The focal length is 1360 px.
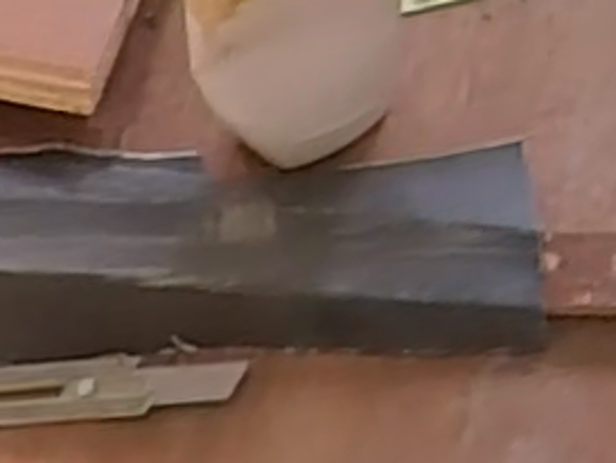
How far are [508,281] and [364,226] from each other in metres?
0.069

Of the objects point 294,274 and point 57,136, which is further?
point 57,136

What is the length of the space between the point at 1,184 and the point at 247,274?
0.124 meters

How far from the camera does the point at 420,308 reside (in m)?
0.605

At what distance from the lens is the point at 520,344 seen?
0.616 m

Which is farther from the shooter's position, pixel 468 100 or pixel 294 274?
pixel 468 100

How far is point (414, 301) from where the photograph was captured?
60.4 centimetres

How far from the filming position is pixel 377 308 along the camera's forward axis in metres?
0.605

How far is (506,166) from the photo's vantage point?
2.145 ft

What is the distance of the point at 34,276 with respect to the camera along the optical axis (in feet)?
2.015

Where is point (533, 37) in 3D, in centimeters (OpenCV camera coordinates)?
(11.5, -9.9, 68.9)

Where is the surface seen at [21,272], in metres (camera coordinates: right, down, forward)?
(-0.129, 0.018, 0.615)

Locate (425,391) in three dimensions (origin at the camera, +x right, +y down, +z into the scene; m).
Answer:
(0.053, 0.073, 0.616)

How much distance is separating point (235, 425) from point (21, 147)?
178 millimetres

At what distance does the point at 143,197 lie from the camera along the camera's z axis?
627 millimetres

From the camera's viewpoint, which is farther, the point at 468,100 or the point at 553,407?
the point at 468,100

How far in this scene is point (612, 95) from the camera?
675mm

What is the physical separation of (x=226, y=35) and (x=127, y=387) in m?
0.167

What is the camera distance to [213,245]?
0.612 m

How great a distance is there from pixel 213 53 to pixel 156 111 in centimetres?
11.8

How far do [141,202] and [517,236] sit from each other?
172 millimetres
